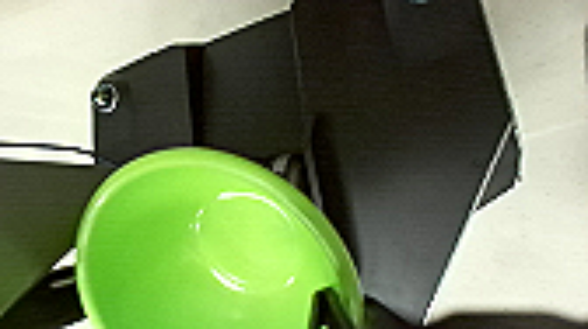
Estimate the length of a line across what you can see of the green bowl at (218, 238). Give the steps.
True size ≈ 12.7 cm
Opposite edges: (78, 238), (341, 238)
Apparent size = 341 - 78 = 263 px
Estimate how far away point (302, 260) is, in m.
0.162
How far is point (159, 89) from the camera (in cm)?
53.4
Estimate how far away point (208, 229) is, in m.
0.177
